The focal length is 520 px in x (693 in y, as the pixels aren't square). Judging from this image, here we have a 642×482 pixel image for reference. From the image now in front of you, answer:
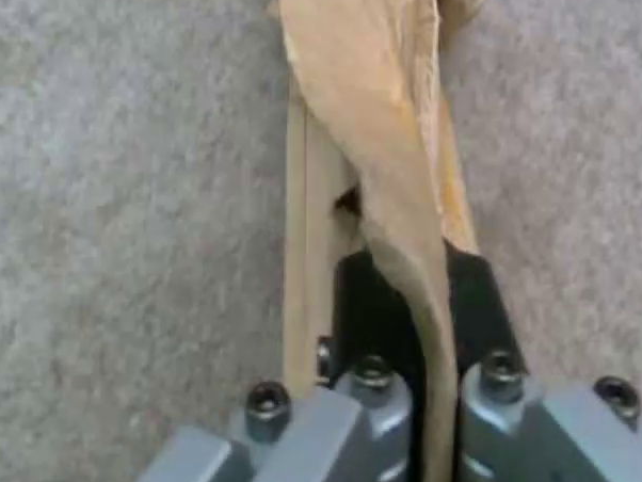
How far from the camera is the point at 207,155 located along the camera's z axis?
160 mm

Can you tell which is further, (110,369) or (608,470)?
(110,369)

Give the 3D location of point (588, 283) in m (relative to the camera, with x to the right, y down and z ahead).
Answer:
(0.086, 0.010, 0.160)

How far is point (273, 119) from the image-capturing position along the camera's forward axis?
0.17 meters

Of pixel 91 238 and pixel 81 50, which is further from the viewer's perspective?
pixel 81 50

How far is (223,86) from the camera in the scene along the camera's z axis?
16.9 centimetres

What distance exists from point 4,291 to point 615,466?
0.14 meters

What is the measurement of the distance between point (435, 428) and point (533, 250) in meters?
0.08

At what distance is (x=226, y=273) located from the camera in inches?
5.81

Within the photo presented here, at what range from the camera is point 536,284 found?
15.8 centimetres

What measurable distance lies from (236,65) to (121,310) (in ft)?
0.23

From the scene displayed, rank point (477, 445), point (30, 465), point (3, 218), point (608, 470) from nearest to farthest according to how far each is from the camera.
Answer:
1. point (608, 470)
2. point (477, 445)
3. point (30, 465)
4. point (3, 218)

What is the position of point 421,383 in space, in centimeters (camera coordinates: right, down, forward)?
(2.0, 2.1, 9.9)

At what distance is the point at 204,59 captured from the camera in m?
0.17

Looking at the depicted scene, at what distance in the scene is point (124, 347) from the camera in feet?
0.45

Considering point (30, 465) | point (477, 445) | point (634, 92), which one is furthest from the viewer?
point (634, 92)

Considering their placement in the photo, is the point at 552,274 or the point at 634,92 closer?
the point at 552,274

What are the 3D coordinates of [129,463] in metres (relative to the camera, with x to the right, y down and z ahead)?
(-0.046, 0.041, 0.129)

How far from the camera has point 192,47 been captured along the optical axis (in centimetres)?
17.4

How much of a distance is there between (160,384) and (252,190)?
4.9cm

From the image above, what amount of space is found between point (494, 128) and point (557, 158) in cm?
2.3

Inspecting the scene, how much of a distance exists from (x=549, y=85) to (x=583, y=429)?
0.14 m

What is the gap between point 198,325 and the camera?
142 millimetres
